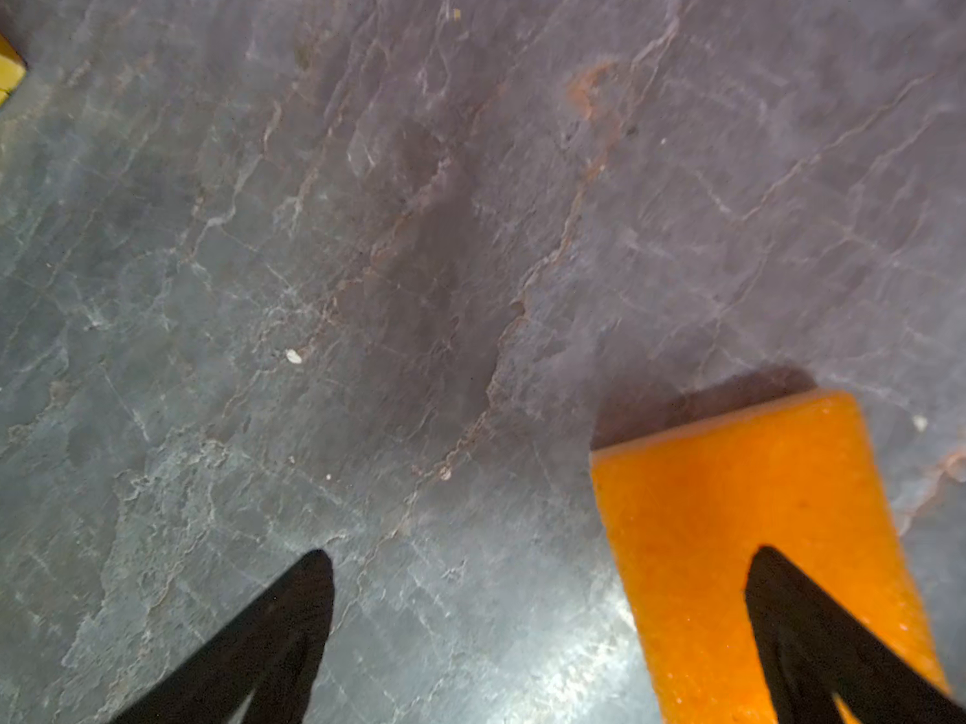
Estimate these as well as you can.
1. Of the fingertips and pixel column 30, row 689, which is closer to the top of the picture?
the fingertips
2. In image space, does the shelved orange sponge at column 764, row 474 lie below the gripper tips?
no
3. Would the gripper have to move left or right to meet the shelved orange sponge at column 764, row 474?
right
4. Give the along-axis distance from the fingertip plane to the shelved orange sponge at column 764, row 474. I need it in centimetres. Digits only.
2.1
